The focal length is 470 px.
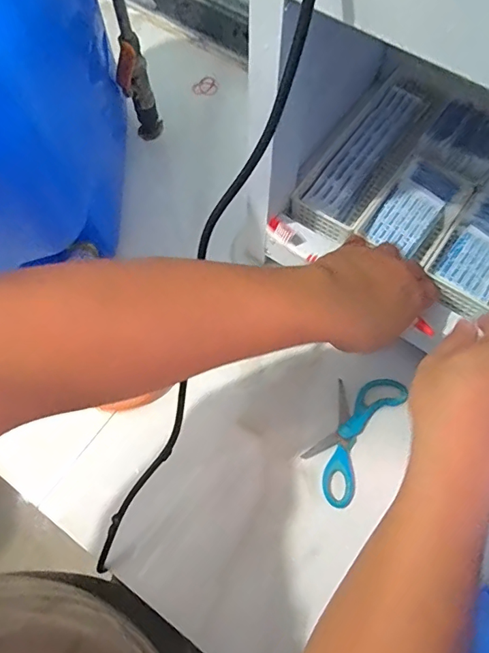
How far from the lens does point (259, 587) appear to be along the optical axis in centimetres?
42.8

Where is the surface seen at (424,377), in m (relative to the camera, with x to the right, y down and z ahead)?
(0.132, 0.037, 0.348)

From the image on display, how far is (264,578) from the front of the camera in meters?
0.431

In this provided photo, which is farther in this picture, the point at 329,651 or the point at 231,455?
the point at 231,455

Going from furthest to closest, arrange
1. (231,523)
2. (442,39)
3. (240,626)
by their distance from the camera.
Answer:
1. (231,523)
2. (240,626)
3. (442,39)

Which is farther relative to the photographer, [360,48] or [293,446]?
[360,48]

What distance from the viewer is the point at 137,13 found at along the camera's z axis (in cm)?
71.9

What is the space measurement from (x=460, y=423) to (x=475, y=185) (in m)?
0.291

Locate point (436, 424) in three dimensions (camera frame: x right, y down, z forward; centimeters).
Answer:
(13.0, 6.6, 32.0)

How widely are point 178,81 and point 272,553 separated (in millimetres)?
617

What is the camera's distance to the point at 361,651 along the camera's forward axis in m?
0.272

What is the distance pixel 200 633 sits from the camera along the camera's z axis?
0.415 m

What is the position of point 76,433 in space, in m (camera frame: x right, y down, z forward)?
(-0.169, 0.107, 0.477)

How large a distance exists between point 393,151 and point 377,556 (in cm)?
42.4

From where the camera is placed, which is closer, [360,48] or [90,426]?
[90,426]

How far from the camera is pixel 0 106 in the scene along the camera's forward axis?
0.326 m

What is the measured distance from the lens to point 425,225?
0.481m

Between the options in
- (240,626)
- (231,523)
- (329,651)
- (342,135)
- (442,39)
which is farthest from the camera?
(342,135)

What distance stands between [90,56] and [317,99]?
0.239m

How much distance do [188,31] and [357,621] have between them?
0.756 metres

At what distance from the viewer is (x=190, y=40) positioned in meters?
0.703

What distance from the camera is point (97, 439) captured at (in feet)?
1.589
